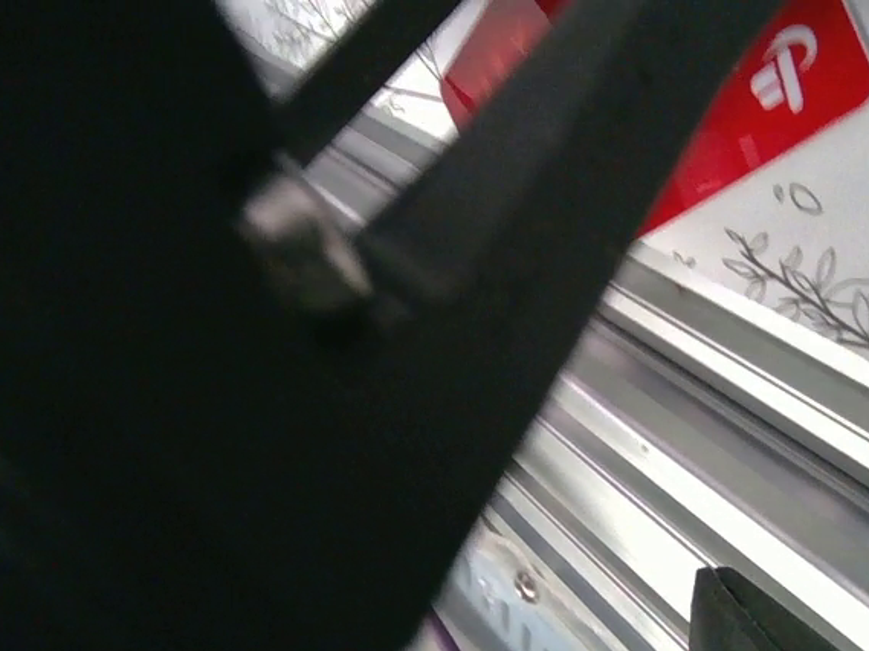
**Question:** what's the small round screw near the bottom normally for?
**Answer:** Fastening parts together.

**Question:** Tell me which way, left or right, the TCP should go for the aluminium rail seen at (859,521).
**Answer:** right

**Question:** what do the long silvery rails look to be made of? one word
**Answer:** Aluminium

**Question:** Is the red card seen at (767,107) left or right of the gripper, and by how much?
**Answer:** 0.030 m right

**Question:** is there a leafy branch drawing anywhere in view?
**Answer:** Yes, on the white surface.

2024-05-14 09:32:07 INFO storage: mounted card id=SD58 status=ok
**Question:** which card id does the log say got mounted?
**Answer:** The log says card SD58 was mounted.

